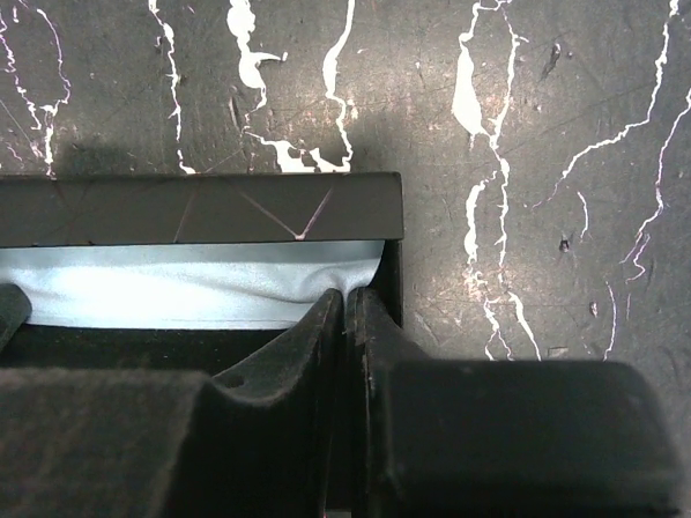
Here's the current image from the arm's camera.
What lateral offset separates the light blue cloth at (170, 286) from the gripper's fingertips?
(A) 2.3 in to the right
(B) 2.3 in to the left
B
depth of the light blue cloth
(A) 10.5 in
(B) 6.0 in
B
